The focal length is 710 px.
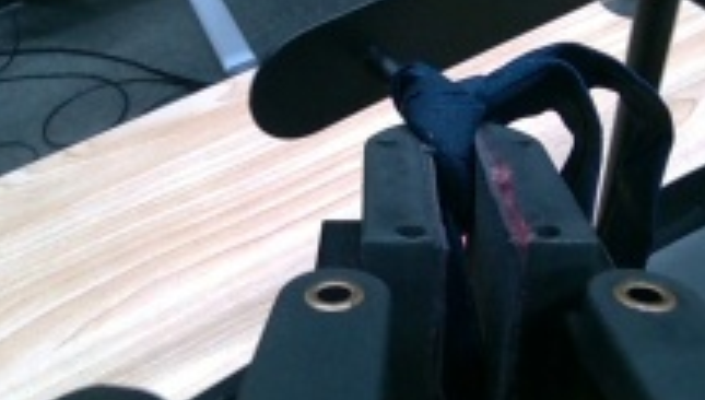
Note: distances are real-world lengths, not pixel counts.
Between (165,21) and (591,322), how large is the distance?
1625 mm

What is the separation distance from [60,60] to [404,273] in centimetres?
162.6

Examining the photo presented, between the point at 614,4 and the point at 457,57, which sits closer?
the point at 457,57

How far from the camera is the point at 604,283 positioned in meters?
0.074

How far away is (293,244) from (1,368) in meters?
0.139

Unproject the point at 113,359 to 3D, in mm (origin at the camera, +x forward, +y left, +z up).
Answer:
(322, 105, -69)

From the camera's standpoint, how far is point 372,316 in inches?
2.69

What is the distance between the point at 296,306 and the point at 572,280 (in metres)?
0.030

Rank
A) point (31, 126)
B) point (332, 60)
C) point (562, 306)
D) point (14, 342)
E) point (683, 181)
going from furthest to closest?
point (31, 126) → point (14, 342) → point (683, 181) → point (332, 60) → point (562, 306)

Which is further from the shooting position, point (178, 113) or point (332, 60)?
point (178, 113)

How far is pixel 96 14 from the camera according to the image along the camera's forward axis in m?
1.632

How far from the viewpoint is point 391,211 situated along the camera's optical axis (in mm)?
83

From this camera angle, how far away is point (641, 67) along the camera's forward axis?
20.4 centimetres

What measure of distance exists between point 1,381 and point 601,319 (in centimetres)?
31.6

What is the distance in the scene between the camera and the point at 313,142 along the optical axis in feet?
1.277

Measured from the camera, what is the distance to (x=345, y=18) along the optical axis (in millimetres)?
124

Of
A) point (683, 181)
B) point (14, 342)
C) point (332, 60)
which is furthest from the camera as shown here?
point (14, 342)

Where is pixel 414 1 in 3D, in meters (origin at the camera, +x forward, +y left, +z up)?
(0.129, -0.012, 0.037)

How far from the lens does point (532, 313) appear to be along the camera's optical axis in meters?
0.078

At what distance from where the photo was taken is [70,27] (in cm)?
161.3

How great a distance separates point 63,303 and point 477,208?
29.6cm

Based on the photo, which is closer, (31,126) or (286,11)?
(31,126)

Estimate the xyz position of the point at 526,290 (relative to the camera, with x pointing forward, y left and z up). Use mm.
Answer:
(77, -19, -10)
